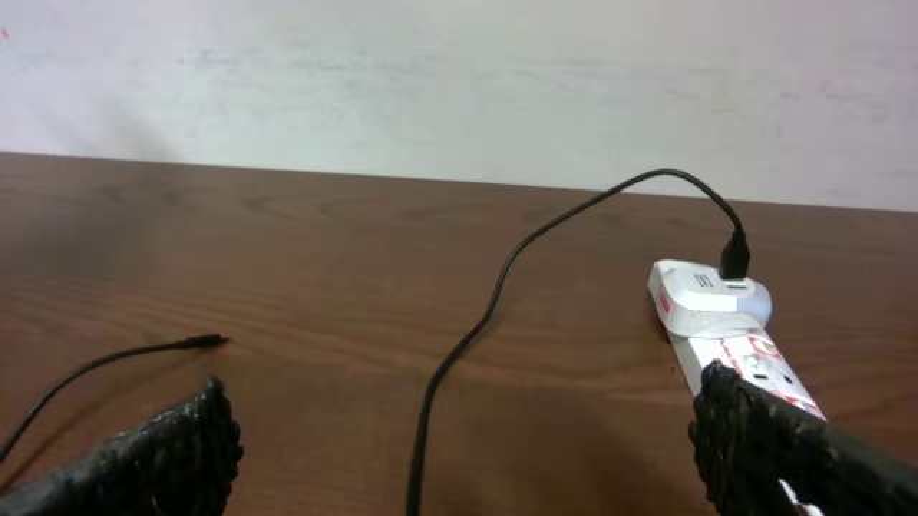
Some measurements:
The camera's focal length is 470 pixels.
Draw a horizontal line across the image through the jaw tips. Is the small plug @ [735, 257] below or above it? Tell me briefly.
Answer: In the image, the small plug @ [735, 257] is above the jaw tips.
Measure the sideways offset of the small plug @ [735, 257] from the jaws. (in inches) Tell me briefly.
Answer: It comes to 8 inches right.
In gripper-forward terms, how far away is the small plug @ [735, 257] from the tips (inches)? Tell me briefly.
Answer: Roughly 9 inches ahead of the tips.
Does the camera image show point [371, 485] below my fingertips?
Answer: Yes.
